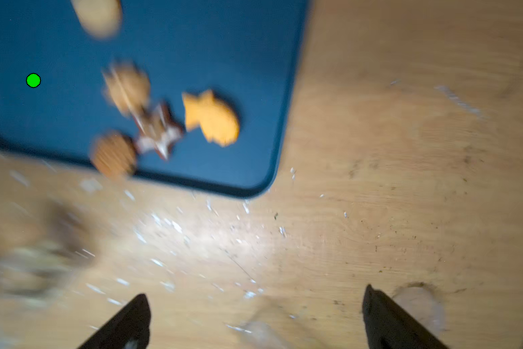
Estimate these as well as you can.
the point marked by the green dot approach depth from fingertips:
0.18 meters.
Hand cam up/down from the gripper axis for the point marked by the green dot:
Up.
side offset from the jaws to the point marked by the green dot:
0.22 meters left.
